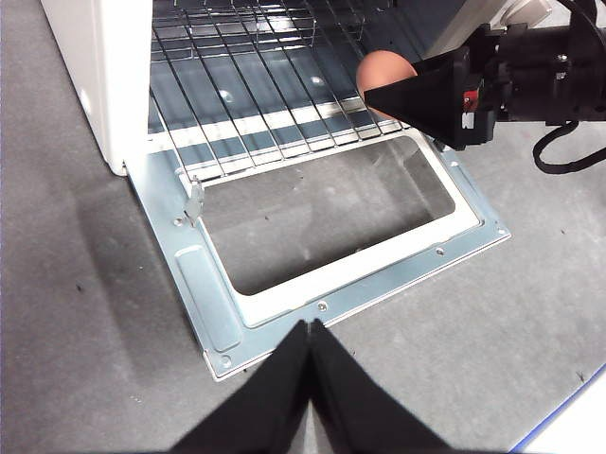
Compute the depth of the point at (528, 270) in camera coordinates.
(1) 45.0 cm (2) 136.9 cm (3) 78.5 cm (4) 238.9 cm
1
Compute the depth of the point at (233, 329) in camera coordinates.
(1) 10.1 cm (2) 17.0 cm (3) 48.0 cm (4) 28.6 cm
4
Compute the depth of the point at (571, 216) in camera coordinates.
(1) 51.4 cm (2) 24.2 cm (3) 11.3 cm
1
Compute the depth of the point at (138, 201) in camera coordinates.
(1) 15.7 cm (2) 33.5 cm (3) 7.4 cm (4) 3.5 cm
2
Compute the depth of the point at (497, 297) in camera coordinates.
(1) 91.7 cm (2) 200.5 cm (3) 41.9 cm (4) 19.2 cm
3
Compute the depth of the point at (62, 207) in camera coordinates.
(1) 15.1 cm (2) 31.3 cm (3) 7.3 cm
2
